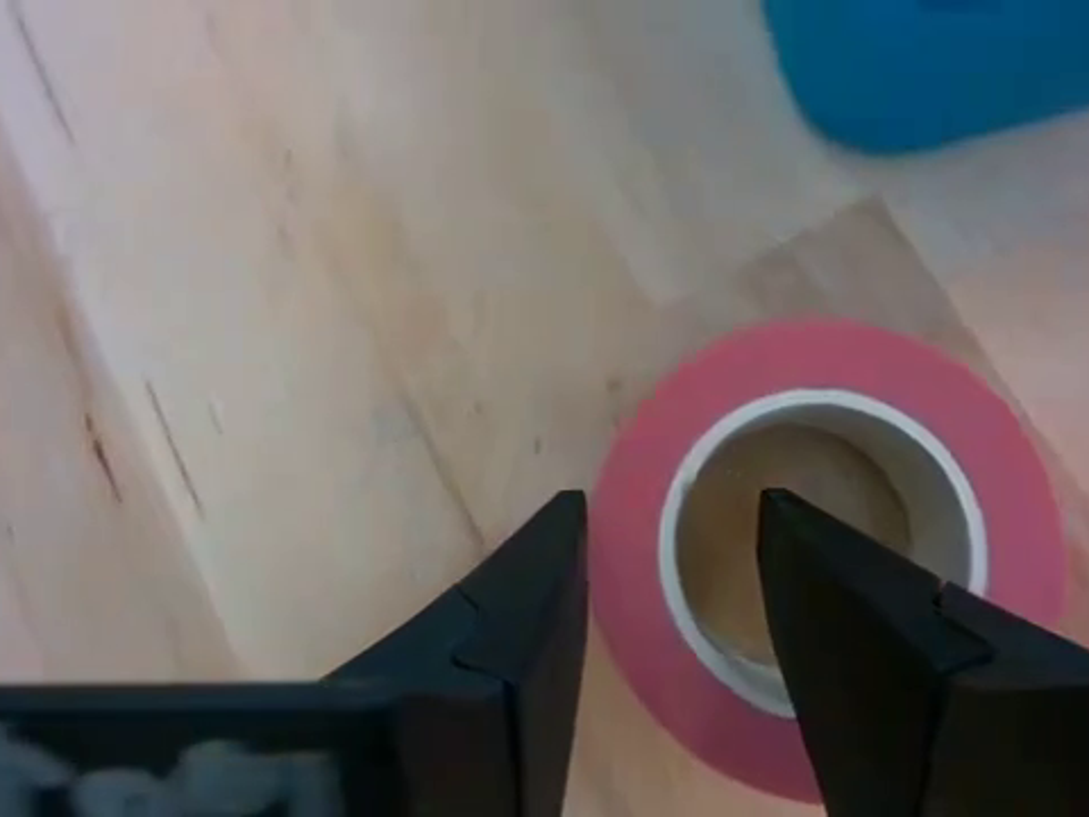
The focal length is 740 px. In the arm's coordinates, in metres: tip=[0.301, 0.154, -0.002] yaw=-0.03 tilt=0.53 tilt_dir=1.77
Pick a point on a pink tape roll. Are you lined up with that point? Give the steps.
Pink tape roll: pixel (833, 375)
Where the gripper would land: (694, 532)
Error right in the image ≈ 0.019 m
Error up in the image ≈ 0.022 m
Image right, in the arm's axes = (cos(yaw), sin(yaw)) = (cos(-0.03), sin(-0.03)) = (1.000, -0.030)
Image up, in the arm's axes = (-sin(yaw), cos(yaw)) = (0.030, 1.000)
Move = error right × image right + error up × image up = 0.019 × (1.000, -0.030) + 0.022 × (0.030, 1.000) = (0.020, 0.021) m
New position = tip + move = (0.301, 0.154) + (0.020, 0.021) = (0.321, 0.175) m
Length of the move = √(0.020² + 0.021²) = 0.029 m
Lined up (within 0.02 m)? 0.029 ≥ 0.02, so no
